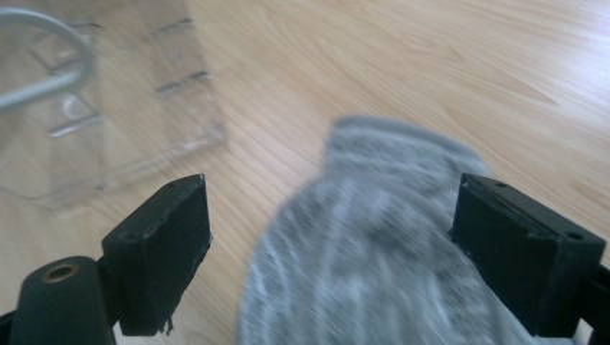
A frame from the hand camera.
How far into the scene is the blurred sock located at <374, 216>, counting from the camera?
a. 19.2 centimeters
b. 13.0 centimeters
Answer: a
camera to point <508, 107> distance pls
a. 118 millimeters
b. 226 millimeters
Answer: b
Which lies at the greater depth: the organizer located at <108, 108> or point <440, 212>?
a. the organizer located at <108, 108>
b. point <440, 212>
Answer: a
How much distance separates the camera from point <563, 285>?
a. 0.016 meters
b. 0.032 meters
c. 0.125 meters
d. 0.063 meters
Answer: d
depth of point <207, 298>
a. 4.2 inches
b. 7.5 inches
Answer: b
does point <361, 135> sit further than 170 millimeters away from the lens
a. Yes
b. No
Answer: a
